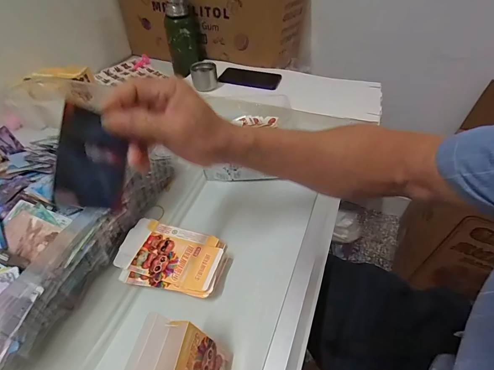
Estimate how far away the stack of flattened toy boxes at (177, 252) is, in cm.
40.6
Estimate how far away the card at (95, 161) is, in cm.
23.9
